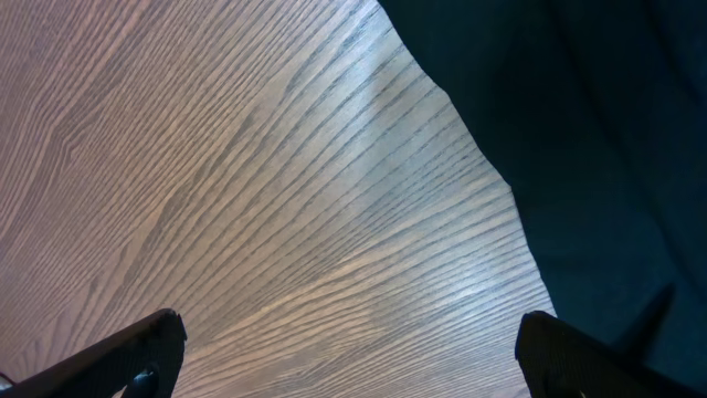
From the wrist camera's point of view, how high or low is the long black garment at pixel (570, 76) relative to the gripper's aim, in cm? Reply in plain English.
In the tool frame, the up-or-down offset from the tool line to the long black garment is 5.4 centimetres up.
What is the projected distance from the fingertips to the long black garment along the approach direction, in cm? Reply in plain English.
To be level with the long black garment, the gripper must still advance 9.8 centimetres.
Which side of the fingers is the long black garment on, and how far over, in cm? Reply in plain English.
To line the gripper up with the long black garment, it needs to move 9.9 centimetres right.
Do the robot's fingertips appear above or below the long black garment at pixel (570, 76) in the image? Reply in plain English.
The robot's fingertips appear below the long black garment at pixel (570, 76) in the image.
